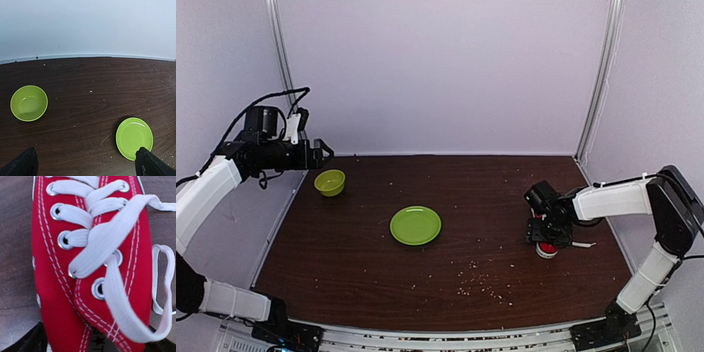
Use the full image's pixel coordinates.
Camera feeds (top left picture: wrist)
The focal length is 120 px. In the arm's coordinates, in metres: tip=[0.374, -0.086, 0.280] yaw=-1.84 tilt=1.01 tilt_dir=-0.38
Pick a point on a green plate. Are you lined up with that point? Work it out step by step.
Green plate: pixel (134, 138)
Where the gripper would land if lowered vertically: (68, 160)
Offset right in the image ≈ 0.217 m
Offset up in the image ≈ 0.071 m
Image right, in the arm's axes = (cos(yaw), sin(yaw)) = (cos(-1.84), sin(-1.84)) = (-0.266, -0.964)
Image up, in the arm's axes = (-sin(yaw), cos(yaw)) = (0.964, -0.266)
Move = offset right × image right + offset up × image up = 0.217 × (-0.266, -0.964) + 0.071 × (0.964, -0.266) = (0.011, -0.228) m
Target = tip + move = (0.374, -0.086) + (0.011, -0.228) = (0.385, -0.314) m
Distance to move = √(0.011² + (-0.228)²) = 0.228 m
Lined up (within 0.02 m)? 0.228 ≥ 0.02, so no
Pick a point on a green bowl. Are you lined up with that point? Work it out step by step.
Green bowl: pixel (29, 103)
Where the gripper would land if lowered vertically: (68, 160)
Offset right in the image ≈ -0.141 m
Offset up in the image ≈ 0.160 m
Image right, in the arm's axes = (cos(yaw), sin(yaw)) = (cos(-1.84), sin(-1.84)) = (-0.266, -0.964)
Image up, in the arm's axes = (-sin(yaw), cos(yaw)) = (0.964, -0.266)
Move = offset right × image right + offset up × image up = -0.141 × (-0.266, -0.964) + 0.160 × (0.964, -0.266) = (0.192, 0.093) m
Target = tip + move = (0.374, -0.086) + (0.192, 0.093) = (0.566, 0.007) m
Distance to move = √(0.192² + 0.093²) = 0.213 m
Lined up (within 0.02 m)? 0.213 ≥ 0.02, so no
